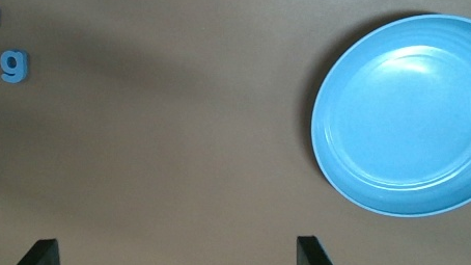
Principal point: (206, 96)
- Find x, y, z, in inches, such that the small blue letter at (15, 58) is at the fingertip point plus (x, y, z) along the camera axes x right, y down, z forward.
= -7.0, -3.8, 9.1
